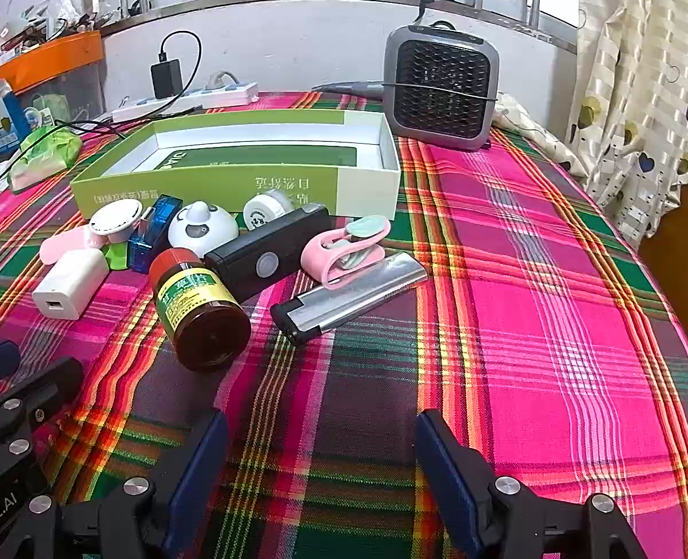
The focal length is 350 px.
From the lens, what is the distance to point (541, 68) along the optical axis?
0.594 meters

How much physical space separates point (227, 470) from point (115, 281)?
0.434 feet

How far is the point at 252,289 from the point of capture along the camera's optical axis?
165 mm

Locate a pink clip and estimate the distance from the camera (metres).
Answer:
(346, 252), 0.164 metres

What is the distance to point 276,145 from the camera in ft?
1.046

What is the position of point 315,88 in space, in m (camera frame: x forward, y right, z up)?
(0.563, -0.043, 0.343)

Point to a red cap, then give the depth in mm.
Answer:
[173, 262], 137 mm

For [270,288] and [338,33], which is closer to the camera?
[270,288]

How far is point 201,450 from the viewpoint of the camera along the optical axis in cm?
8.2

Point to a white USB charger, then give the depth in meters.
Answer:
(70, 282), 0.142 meters

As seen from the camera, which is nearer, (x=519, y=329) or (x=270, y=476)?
(x=270, y=476)

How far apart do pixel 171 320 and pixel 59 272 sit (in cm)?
10.0

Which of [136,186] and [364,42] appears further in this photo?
[364,42]

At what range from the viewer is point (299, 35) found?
0.583 metres

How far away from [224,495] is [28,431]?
0.230ft

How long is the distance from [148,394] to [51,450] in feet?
0.175

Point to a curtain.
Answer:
[647, 86]

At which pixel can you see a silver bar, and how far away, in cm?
[349, 297], 15.6 cm

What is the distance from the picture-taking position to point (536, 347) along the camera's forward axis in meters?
0.151

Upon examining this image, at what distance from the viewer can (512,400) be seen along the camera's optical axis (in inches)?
5.04

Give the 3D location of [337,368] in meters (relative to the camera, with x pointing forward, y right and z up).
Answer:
(0.137, -0.003, -0.035)

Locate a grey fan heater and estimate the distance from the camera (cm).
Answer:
(441,95), 31.3 cm

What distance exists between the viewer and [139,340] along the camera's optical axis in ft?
0.461
